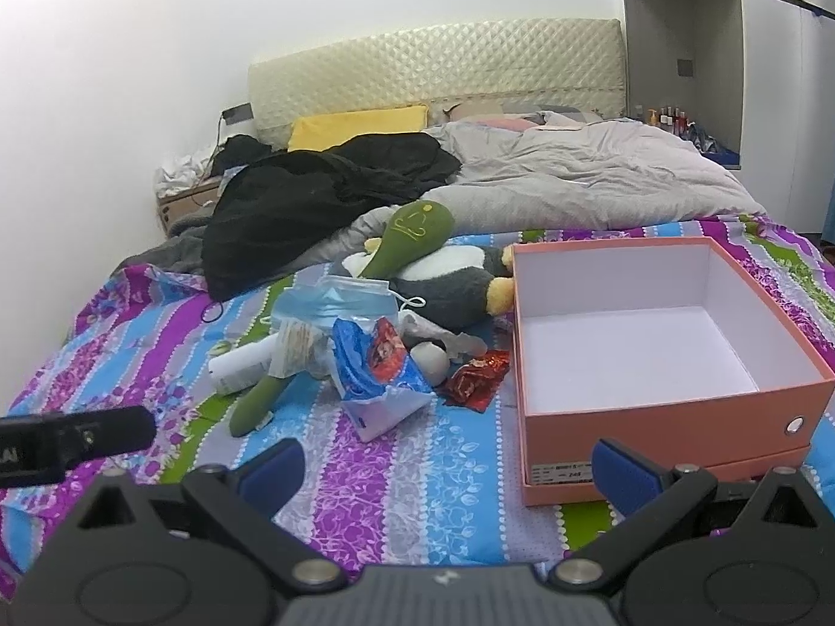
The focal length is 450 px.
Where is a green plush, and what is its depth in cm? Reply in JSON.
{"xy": [409, 234], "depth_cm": 64.4}
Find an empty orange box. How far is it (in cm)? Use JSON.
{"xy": [671, 427], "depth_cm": 33.7}
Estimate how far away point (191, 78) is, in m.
1.802
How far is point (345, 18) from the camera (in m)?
1.728
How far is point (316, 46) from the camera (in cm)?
180.1
